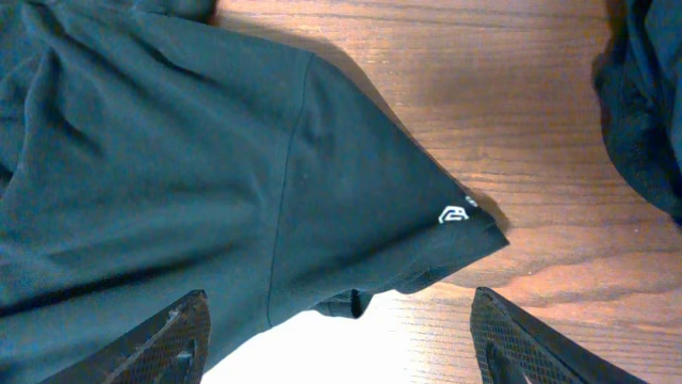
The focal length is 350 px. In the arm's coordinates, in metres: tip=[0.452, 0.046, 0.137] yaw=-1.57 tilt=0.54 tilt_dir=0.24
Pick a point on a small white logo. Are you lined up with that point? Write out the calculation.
Small white logo: pixel (453, 213)
Spot straight below the gripper: (366, 261)
Gap right in the picture ≈ 0.057 m
Gap up in the picture ≈ 0.032 m
Picture right, in the arm's axes = (cos(yaw), sin(yaw)) = (cos(-1.57), sin(-1.57)) = (0.001, -1.000)
Picture up, in the arm's axes = (-sin(yaw), cos(yaw)) = (1.000, 0.001)
Move = gap right · picture right + gap up · picture up = 0.057 · (0.001, -1.000) + 0.032 · (1.000, 0.001) = (0.032, -0.057) m
Target = tip + move = (0.452, 0.046) + (0.032, -0.057) = (0.484, -0.011) m
Length of the move = √(0.032² + (-0.057)²) = 0.065 m
Lined up (within 0.02 m)? 0.065 ≥ 0.02, so no
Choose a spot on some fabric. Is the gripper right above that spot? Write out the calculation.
Fabric: pixel (640, 75)
Spot straight below the gripper: (366, 261)
Gap right in the picture ≈ 0.154 m
Gap up in the picture ≈ 0.109 m
Picture right, in the arm's axes = (cos(yaw), sin(yaw)) = (cos(-1.57), sin(-1.57)) = (0.001, -1.000)
Picture up, in the arm's axes = (-sin(yaw), cos(yaw)) = (1.000, 0.001)
Move = gap right · picture right + gap up · picture up = 0.154 · (0.001, -1.000) + 0.109 · (1.000, 0.001) = (0.109, -0.154) m
Target = tip + move = (0.452, 0.046) + (0.109, -0.154) = (0.561, -0.108) m
Length of the move = √(0.109² + (-0.154)²) = 0.189 m
Lined up (within 0.02 m)? 0.189 ≥ 0.02, so no
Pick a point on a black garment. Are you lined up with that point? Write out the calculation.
Black garment: pixel (211, 172)
Spot straight below the gripper: (366, 261)
Gap right in the picture ≈ -0.117 m
Gap up in the picture ≈ 0.062 m
Picture right, in the arm's axes = (cos(yaw), sin(yaw)) = (cos(-1.57), sin(-1.57)) = (0.001, -1.000)
Picture up, in the arm's axes = (-sin(yaw), cos(yaw)) = (1.000, 0.001)
Move = gap right · picture right + gap up · picture up = -0.117 · (0.001, -1.000) + 0.062 · (1.000, 0.001) = (0.062, 0.117) m
Target = tip + move = (0.452, 0.046) + (0.062, 0.117) = (0.514, 0.163) m
Length of the move = √(0.062² + 0.117²) = 0.132 m
Lined up (within 0.02 m)? 0.132 ≥ 0.02, so no
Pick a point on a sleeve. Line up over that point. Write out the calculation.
Sleeve: pixel (385, 227)
Spot straight below the gripper: (366, 261)
Gap right in the picture ≈ 0.012 m
Gap up in the picture ≈ 0.023 m
Picture right, in the arm's axes = (cos(yaw), sin(yaw)) = (cos(-1.57), sin(-1.57)) = (0.001, -1.000)
Picture up, in the arm's axes = (-sin(yaw), cos(yaw)) = (1.000, 0.001)
Move = gap right · picture right + gap up · picture up = 0.012 · (0.001, -1.000) + 0.023 · (1.000, 0.001) = (0.023, -0.012) m
Target = tip + move = (0.452, 0.046) + (0.023, -0.012) = (0.475, 0.034) m
Length of the move = √(0.023² + (-0.012)²) = 0.026 m
Already lined up (within 0.02 m)? 0.026 ≥ 0.02, so no
